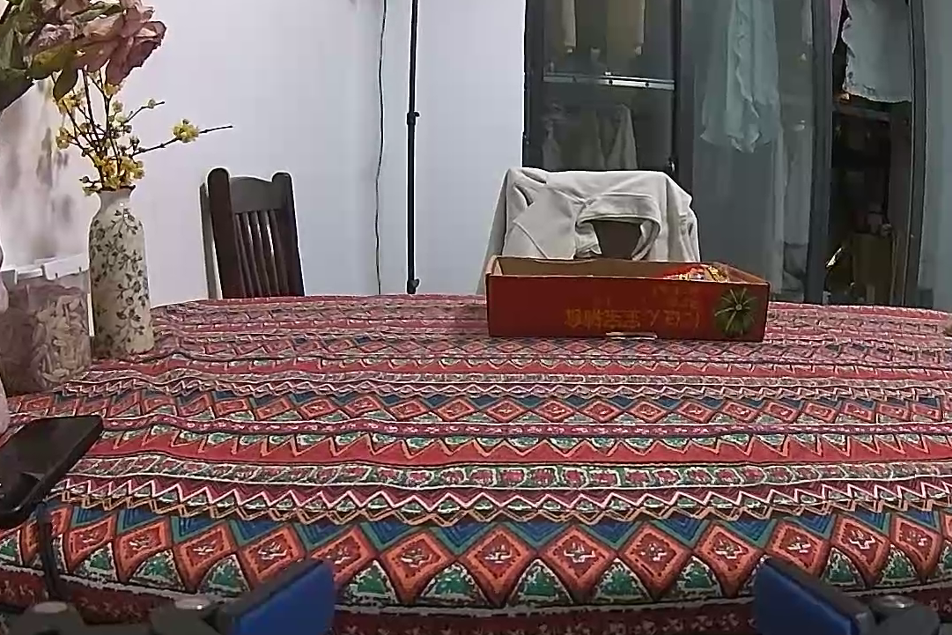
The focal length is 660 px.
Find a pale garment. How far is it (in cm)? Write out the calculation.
Position in the image: (593, 210)
Opposite edges: (494, 214), (694, 214)
Size in the image = 694 − 494 = 200 px
Real size ≈ 50.5 cm
Depth = focal length × real size ÷ size in the image = 660 × 50.5 ÷ 200 = 166.7 cm
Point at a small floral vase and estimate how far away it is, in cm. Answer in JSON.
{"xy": [121, 274], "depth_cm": 60.1}
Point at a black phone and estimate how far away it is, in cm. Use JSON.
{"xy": [23, 472], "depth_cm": 31.9}
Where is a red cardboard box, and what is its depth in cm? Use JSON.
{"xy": [626, 307], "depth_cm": 72.1}
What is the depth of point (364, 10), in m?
1.81
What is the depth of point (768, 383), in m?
0.56
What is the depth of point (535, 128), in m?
2.20
